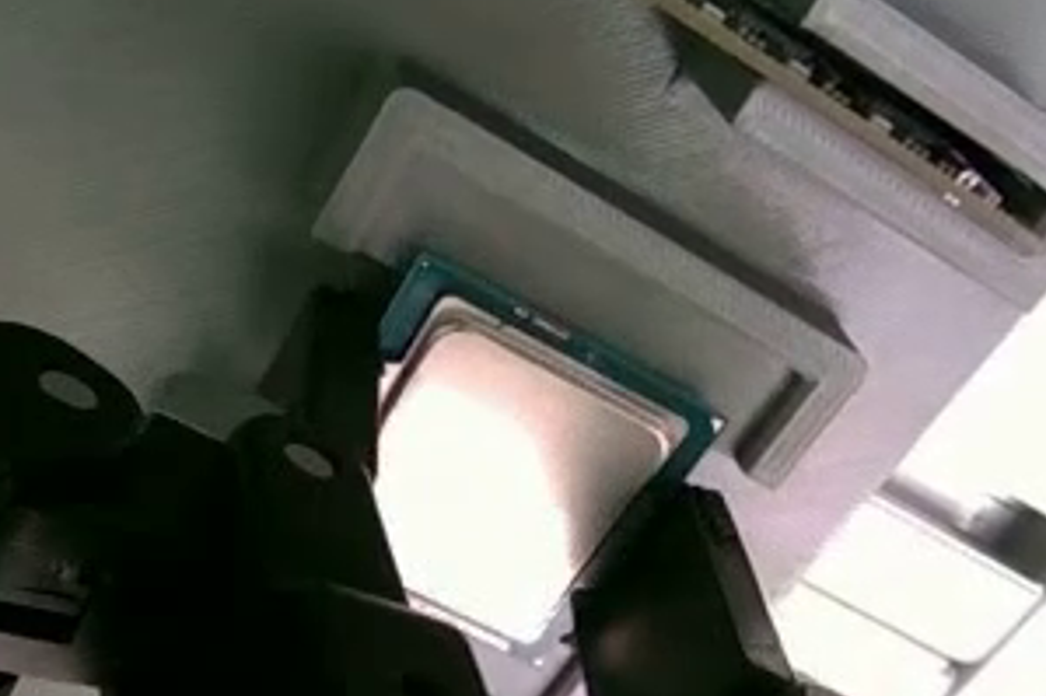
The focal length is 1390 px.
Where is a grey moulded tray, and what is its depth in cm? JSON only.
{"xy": [509, 208], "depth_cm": 13.8}
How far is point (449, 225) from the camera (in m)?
0.139
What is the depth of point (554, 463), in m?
0.149
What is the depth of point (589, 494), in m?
0.151
